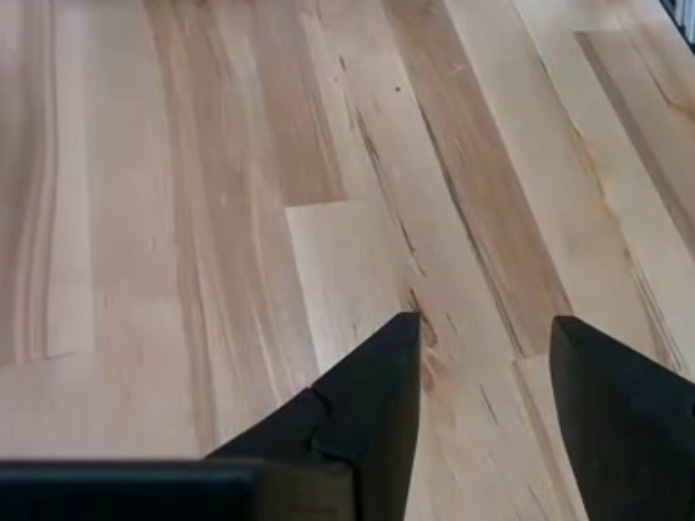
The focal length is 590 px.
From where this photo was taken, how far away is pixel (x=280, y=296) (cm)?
28.4

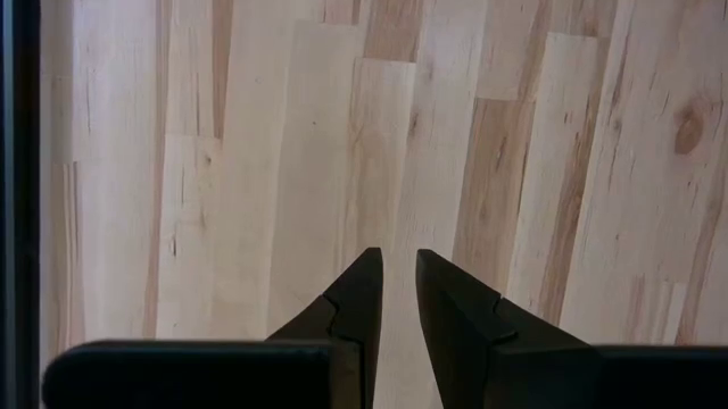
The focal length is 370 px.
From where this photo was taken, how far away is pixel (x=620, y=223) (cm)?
26.9

